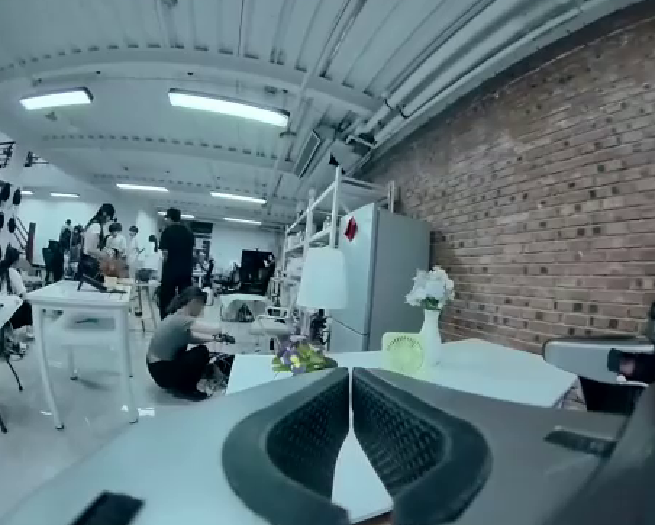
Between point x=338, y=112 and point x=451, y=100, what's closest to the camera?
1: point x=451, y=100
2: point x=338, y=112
1
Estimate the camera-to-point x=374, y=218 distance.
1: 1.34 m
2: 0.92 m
1
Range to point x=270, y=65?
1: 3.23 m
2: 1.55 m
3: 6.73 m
2
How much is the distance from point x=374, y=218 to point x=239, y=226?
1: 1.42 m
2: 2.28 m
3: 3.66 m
3
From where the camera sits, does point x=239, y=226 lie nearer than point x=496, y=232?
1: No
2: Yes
1
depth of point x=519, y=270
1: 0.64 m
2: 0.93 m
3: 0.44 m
2
